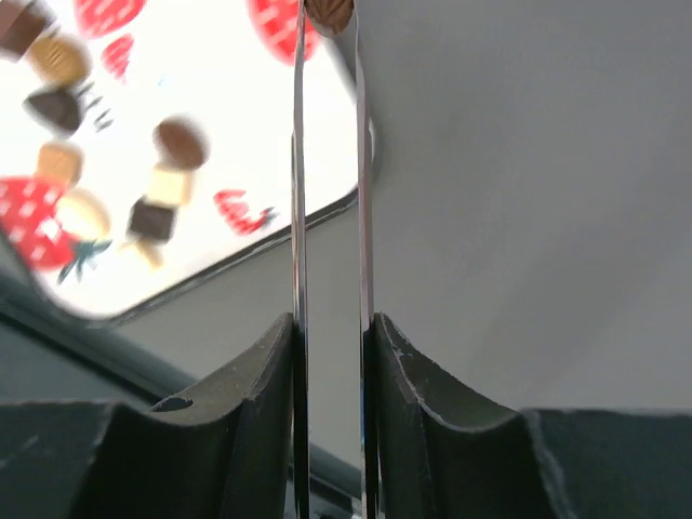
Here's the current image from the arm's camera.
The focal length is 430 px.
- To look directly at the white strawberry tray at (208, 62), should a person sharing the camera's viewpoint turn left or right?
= left
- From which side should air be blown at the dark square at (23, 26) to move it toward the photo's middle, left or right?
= left
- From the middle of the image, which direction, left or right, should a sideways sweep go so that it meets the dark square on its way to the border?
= left
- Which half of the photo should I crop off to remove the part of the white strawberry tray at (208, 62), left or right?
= left
